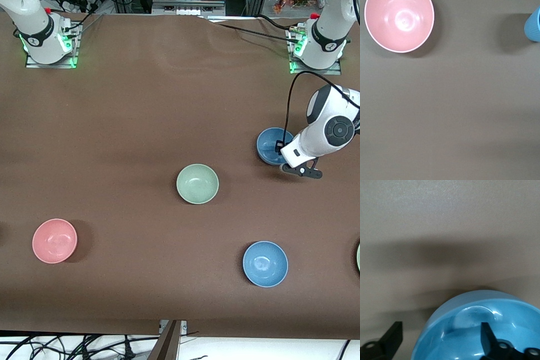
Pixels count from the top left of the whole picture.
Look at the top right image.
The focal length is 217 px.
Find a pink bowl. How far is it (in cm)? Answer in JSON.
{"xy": [400, 17], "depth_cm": 45.5}
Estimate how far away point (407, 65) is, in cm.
48.8
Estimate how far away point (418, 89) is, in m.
0.50
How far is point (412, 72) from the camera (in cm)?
49.1
